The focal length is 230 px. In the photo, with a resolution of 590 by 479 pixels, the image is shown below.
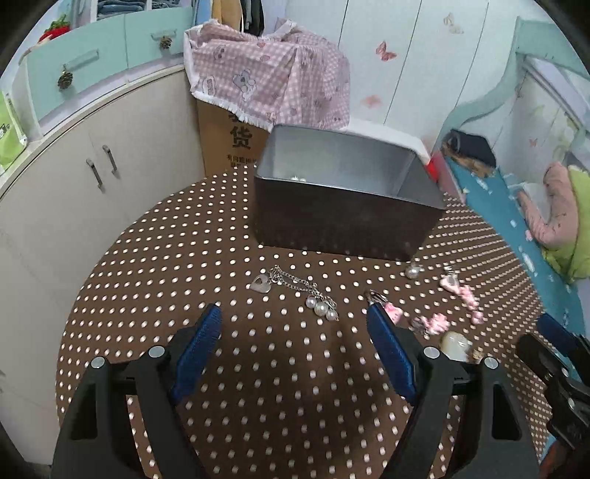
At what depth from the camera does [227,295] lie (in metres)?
0.160

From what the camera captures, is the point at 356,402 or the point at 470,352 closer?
the point at 356,402

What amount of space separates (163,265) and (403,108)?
1.530m

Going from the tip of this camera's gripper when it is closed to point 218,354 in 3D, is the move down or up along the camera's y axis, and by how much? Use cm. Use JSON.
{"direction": "down", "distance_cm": 3.6}

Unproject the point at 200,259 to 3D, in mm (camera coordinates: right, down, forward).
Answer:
(-78, 10, 176)

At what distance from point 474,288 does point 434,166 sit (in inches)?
53.54

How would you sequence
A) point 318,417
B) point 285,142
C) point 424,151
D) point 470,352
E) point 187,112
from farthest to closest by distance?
point 424,151 > point 187,112 > point 285,142 > point 470,352 > point 318,417

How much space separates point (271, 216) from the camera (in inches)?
6.42

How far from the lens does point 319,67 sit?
2.183ft

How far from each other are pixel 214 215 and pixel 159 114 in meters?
0.726

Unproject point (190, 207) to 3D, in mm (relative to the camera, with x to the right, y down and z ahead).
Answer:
(-107, -41, 211)

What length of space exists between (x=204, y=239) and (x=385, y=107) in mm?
1464

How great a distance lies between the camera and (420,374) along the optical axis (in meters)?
0.063

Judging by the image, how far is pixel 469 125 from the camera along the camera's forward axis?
99.2 centimetres

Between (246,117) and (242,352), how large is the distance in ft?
2.436

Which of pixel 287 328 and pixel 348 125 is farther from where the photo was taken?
pixel 348 125

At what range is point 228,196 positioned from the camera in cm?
22.4

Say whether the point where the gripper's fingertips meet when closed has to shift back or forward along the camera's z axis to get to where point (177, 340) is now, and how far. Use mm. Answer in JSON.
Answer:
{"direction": "back", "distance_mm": 53}

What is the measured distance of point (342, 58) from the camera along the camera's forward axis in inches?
33.34

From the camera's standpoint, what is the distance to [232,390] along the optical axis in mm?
120

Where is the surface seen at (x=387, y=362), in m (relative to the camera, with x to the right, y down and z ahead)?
(0.039, 0.049, 0.083)

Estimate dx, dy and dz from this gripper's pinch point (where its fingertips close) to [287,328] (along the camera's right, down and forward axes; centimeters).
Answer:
(-0.6, 2.1, 2.0)

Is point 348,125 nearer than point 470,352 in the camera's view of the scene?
No

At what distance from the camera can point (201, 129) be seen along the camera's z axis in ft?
2.800

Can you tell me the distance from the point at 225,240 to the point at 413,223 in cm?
15.3

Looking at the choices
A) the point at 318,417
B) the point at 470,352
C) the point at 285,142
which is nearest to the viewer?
the point at 318,417

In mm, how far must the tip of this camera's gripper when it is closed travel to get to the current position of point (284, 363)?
41
